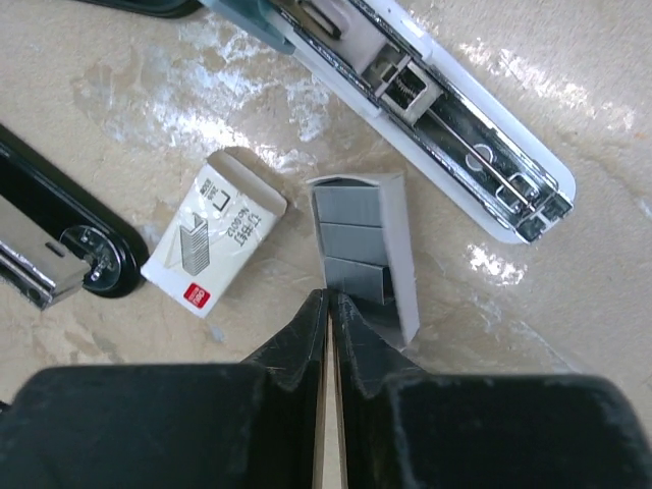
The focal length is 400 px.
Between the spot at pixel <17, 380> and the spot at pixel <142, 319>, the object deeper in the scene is the spot at pixel <17, 380>.
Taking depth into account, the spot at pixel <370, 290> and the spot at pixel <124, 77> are 116 mm apart.
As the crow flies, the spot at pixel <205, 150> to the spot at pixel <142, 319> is 86 mm.
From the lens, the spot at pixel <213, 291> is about 149 mm away.
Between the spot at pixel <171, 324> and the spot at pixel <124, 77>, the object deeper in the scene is the spot at pixel <171, 324>.
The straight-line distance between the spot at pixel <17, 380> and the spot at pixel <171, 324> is 108 mm.
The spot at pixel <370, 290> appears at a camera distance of 136 mm.
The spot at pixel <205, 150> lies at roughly 146 mm from the camera.
